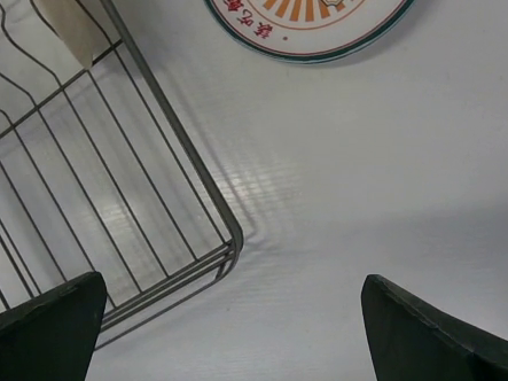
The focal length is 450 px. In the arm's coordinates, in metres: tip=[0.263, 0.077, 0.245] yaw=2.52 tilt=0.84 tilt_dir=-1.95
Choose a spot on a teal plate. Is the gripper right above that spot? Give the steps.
Teal plate: at (301, 8)
Going straight down, the gripper lands at: (318, 231)
Gap right in the picture ≈ -0.012 m
Gap up in the picture ≈ 0.172 m
Picture right, in the arm's axes = (cos(yaw), sin(yaw)) = (cos(2.52), sin(2.52)) = (-0.813, 0.582)
Picture up, in the arm's axes = (-sin(yaw), cos(yaw)) = (-0.582, -0.813)
Move = gap right * picture right + gap up * picture up = -0.012 * (-0.813, 0.582) + 0.172 * (-0.582, -0.813) = (-0.090, -0.147) m
Target = tip + move = (0.263, 0.077) + (-0.090, -0.147) = (0.173, -0.070) m
Distance to move = sqrt((-0.090)^2 + (-0.147)^2) = 0.172 m
Lined up (within 0.02 m)? 0.172 >= 0.02, so no
